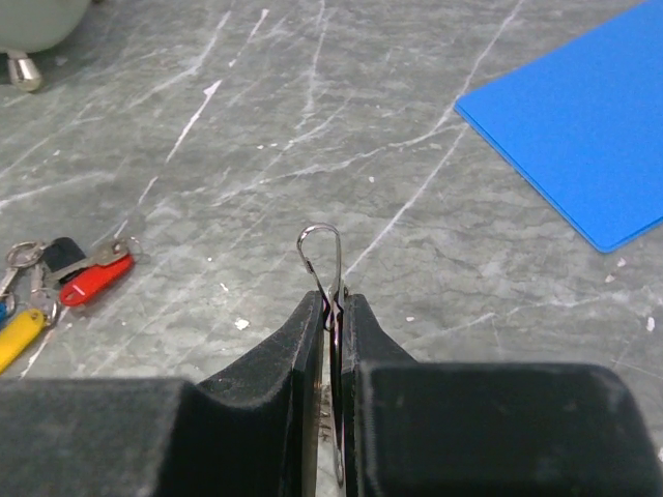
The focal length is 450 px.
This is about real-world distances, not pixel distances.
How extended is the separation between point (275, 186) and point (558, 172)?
194mm

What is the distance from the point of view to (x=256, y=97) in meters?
0.380

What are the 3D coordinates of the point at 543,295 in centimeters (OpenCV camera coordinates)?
(12.1, 2.7, 24.9)

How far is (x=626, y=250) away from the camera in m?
0.256

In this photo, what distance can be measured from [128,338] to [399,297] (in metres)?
0.163

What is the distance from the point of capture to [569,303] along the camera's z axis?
9.63 inches

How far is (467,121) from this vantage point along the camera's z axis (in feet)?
1.084

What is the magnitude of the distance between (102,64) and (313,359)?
1.496 ft

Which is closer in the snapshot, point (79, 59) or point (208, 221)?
point (208, 221)

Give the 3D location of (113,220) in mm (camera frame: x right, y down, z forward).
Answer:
(-155, -20, 328)

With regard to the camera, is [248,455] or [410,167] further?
[410,167]

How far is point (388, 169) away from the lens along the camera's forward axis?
1.038 feet

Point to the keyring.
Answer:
(319, 227)

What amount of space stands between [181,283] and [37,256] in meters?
0.109

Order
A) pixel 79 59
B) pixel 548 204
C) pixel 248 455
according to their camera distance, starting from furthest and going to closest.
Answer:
pixel 79 59, pixel 548 204, pixel 248 455

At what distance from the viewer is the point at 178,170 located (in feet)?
1.135

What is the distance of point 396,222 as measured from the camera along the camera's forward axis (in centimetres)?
29.2

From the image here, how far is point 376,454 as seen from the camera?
3.0 cm
